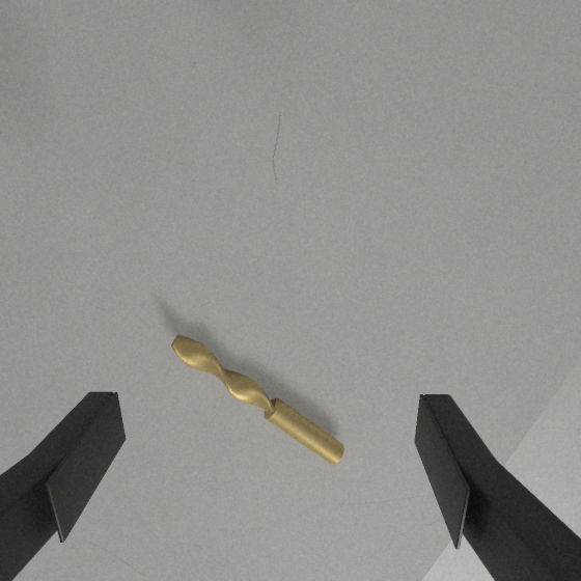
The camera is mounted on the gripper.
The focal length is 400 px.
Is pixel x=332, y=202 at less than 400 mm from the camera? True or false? True
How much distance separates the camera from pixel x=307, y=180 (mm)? 195 mm, roughly.
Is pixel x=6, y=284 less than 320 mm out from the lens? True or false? True
